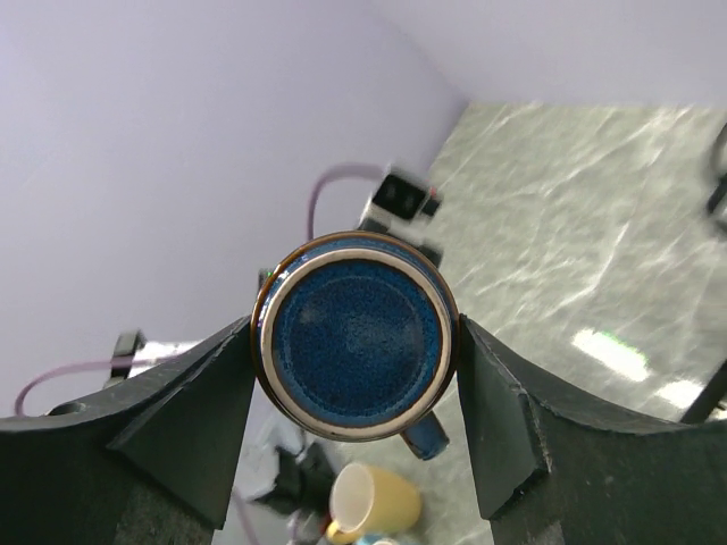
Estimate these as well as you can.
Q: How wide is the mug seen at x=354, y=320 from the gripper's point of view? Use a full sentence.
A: The real-world width of the mug seen at x=354, y=320 is close to 5.9 centimeters.
